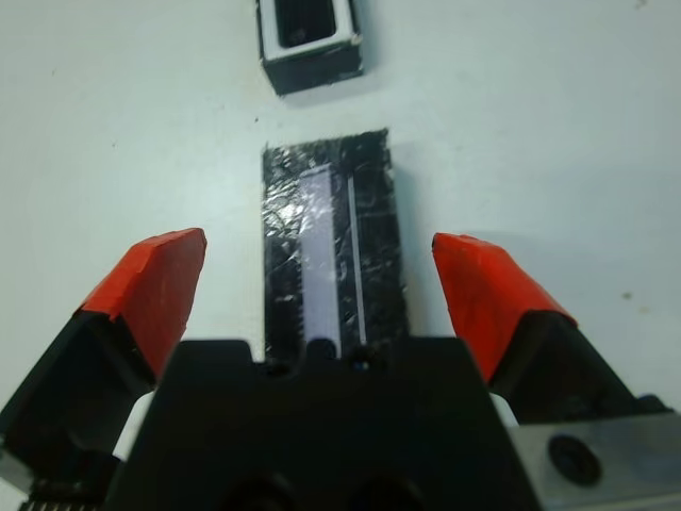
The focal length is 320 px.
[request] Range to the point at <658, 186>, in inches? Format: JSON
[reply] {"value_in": 4.9}
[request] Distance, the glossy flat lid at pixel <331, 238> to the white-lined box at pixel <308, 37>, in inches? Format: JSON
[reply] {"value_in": 4.1}
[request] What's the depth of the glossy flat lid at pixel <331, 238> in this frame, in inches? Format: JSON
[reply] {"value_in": 5.0}
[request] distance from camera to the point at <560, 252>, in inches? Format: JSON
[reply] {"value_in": 5.0}
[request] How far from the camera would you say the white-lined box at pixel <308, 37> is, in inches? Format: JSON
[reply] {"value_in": 6.1}
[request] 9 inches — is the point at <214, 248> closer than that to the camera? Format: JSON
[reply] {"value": true}
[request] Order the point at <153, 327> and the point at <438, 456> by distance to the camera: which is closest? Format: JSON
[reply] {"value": "point at <438, 456>"}
